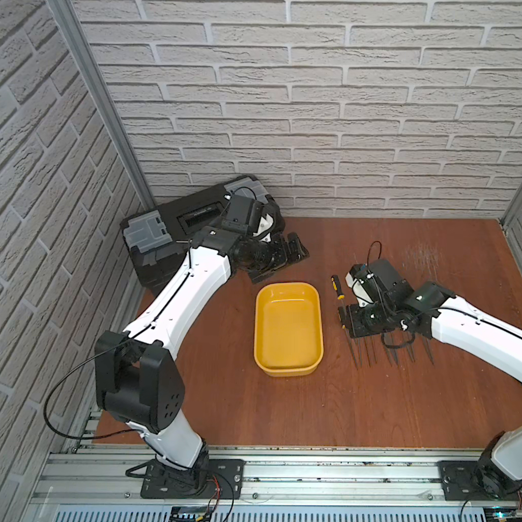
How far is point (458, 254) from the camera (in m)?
1.140
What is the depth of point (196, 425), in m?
0.828
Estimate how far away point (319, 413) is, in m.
0.843
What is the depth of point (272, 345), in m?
0.946
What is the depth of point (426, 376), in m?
0.902
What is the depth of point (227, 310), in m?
1.011
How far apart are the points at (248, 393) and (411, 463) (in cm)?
39.3
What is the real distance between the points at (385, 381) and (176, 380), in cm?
56.1
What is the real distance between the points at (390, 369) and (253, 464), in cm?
38.0
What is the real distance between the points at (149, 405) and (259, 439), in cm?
42.5
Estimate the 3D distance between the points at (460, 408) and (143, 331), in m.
0.726
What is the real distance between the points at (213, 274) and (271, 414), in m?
0.443
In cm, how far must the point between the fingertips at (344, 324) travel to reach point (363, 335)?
10.5
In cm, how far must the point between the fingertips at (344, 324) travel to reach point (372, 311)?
14.1
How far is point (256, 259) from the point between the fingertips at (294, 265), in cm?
15.4
